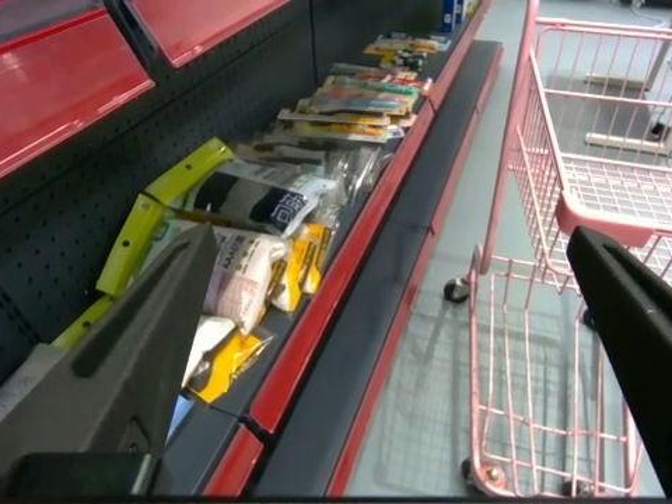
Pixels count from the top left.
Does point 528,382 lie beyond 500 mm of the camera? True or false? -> True
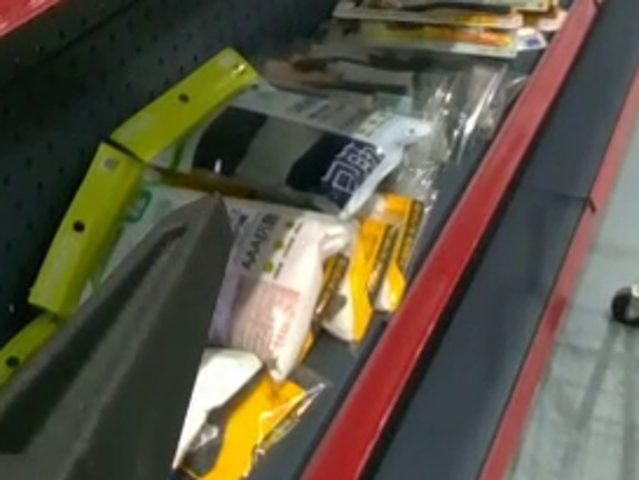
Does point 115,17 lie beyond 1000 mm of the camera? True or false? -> False
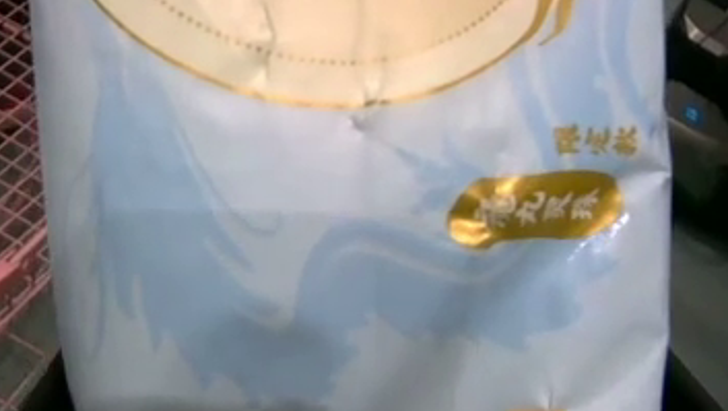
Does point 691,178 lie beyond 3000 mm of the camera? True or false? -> False
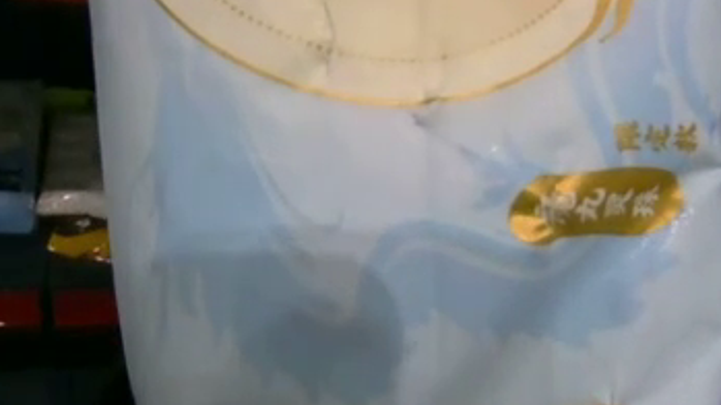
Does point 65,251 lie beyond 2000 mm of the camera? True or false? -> False
